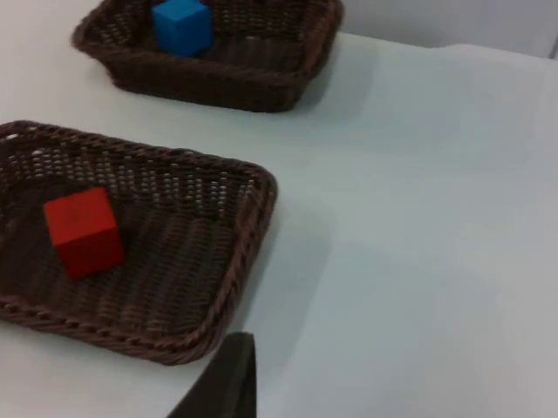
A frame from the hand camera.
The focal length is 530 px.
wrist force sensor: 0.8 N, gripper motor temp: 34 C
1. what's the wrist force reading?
The wrist force sensor reads 0.8 N.
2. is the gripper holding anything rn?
No, nothing appears to be held in the visible part of the gripper.
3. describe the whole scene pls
Two dark brown woven baskets sit on a plain white surface, the nearer one holding a red cube and the farther one a blue cube. Both baskets are partly cut off by the frame, and the right side of the surface is empty. A black part, likely the gripper, pokes in at the bottom edge.
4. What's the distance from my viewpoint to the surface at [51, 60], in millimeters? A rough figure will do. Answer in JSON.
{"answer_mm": 703}
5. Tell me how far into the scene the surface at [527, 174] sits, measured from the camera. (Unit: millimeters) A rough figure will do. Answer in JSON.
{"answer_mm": 548}
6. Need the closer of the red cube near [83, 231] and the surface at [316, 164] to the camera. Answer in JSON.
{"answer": "red cube near [83, 231]"}
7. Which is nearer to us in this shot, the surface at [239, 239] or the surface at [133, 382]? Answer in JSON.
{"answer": "surface at [133, 382]"}
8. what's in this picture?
Two dark brown woven baskets on a white surface, one with a red cube inside and the other with a blue cube.
